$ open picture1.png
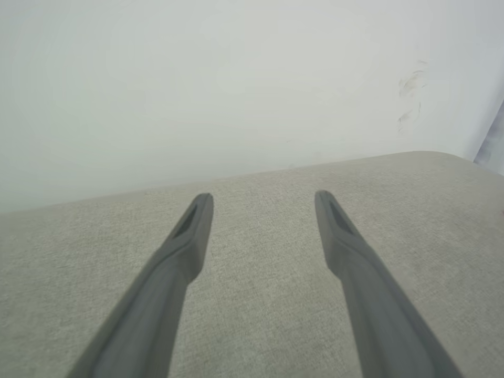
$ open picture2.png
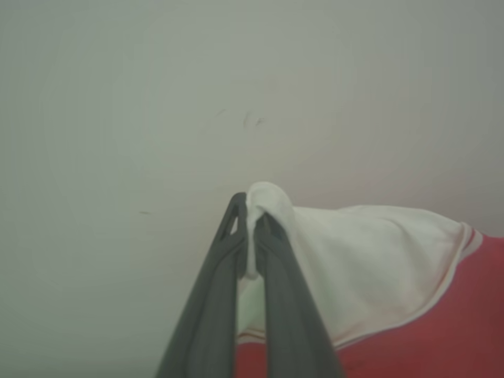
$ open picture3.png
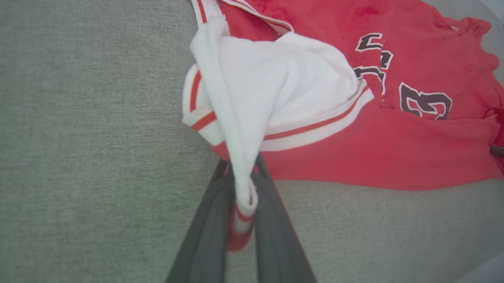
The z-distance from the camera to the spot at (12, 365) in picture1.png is 16.4 cm.
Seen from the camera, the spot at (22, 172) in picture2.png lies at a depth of 26.9 cm.
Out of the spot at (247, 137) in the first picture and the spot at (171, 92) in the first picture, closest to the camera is the spot at (171, 92) in the first picture.
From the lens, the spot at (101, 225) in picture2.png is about 29.5 cm away.
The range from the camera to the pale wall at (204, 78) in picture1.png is 46.7 cm.
